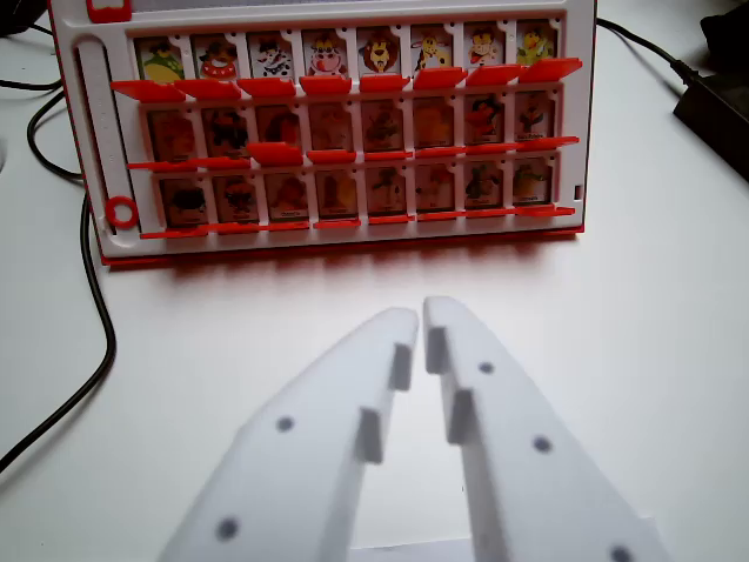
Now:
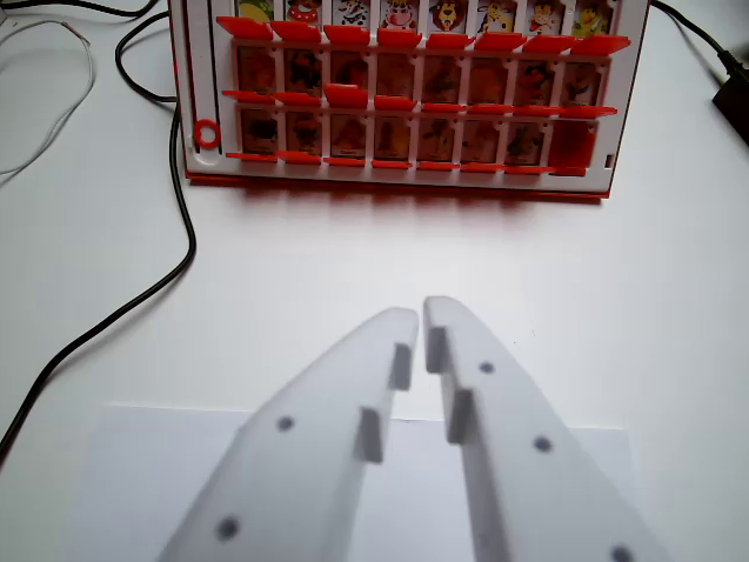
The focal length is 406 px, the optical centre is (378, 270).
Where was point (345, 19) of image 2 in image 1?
[266, 70]
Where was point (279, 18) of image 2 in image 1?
[190, 76]
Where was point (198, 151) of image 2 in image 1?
[113, 232]
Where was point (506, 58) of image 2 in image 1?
[449, 95]
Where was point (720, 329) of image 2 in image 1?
[733, 369]
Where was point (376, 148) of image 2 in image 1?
[321, 206]
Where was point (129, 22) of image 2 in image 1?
[43, 97]
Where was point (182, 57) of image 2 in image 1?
[84, 130]
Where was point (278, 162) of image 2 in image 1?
[209, 235]
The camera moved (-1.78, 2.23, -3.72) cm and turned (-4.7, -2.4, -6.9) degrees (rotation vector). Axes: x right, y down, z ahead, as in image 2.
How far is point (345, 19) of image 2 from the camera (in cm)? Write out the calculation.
Match in image 1: (266, 70)
Lens distortion: small
Without the rotation = (266, 70) rotated by (4.7, 2.4, 6.9) degrees = (307, 17)
Parallax in x = 307 - 345 = -38 px
Pixels from centre = 307 - 378 = -71 px
Depth = (focal length * move right - pixels from centre * move ahead) / parallax = (406 * (-1.78) - (-71) * (-3.72)) / (-38) = (-722.68 - 264.12) / (-38) = -986.8 / (-38) = 26.0 cm
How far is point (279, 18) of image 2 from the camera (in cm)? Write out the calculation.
Match in image 1: (190, 76)
Lens distortion: small
Without the rotation = (190, 76) rotated by (4.7, 2.4, 6.9) degrees = (229, 16)
Parallax in x = 229 - 279 = -50 px
Pixels from centre = 229 - 378 = -149 px
Depth = (focal length * move right - pixels from centre * move ahead) / parallax = (406 * (-1.78) - (-149) * (-3.72)) / (-50) = (-722.68 - 554.28) / (-50) = -1276.96 / (-50) = 25.5 cm
